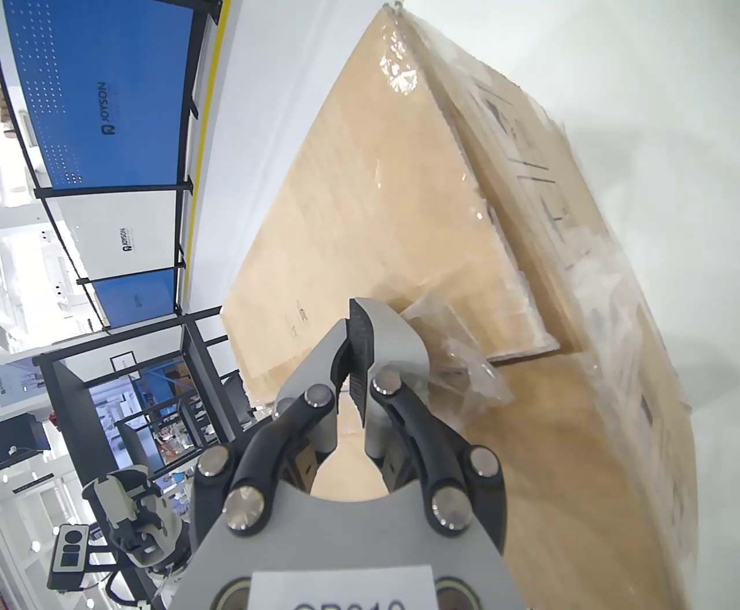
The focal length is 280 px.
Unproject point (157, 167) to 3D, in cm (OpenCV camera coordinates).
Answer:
(-171.7, -129.6, 230.2)

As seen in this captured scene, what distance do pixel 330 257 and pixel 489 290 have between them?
0.274 ft

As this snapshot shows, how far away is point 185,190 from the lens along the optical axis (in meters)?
2.633

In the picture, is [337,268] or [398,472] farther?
[337,268]

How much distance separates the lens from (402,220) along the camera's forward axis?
0.333 feet

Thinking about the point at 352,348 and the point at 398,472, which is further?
the point at 352,348

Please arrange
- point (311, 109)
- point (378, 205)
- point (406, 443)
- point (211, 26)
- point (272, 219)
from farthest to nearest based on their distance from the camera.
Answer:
point (211, 26), point (311, 109), point (272, 219), point (378, 205), point (406, 443)

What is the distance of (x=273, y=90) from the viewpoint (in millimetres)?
1335

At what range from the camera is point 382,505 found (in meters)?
0.061

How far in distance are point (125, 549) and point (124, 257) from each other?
3693mm

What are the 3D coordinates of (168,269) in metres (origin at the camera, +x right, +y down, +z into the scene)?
(-2.354, -0.584, 3.445)

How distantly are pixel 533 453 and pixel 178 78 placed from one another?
2667mm

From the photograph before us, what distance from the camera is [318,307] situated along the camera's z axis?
0.538ft

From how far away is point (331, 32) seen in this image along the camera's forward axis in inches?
38.42

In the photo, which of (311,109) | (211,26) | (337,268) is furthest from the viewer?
(211,26)

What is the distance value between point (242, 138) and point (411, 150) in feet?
6.788

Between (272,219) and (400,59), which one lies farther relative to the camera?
(272,219)

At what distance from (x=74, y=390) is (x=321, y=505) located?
3.842 feet

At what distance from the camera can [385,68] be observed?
0.287ft

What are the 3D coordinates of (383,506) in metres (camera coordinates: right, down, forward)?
(0.006, 0.041, 0.061)

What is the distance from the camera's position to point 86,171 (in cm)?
203.0

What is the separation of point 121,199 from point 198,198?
24.65 inches

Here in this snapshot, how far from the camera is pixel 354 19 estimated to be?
88.7 cm
